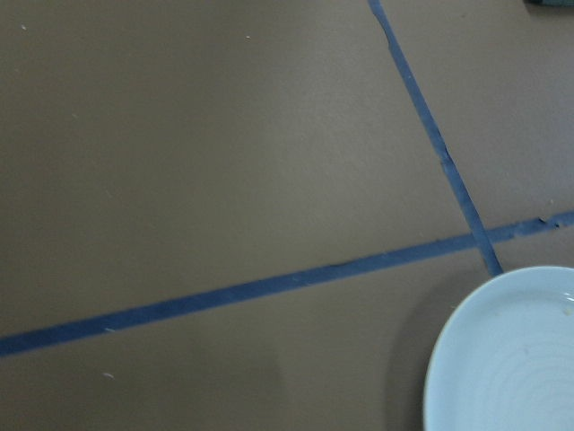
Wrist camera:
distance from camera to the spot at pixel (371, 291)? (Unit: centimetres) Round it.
25 cm.
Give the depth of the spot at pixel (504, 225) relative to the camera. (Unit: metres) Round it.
0.28 m.
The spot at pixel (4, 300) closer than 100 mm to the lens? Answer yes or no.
No.
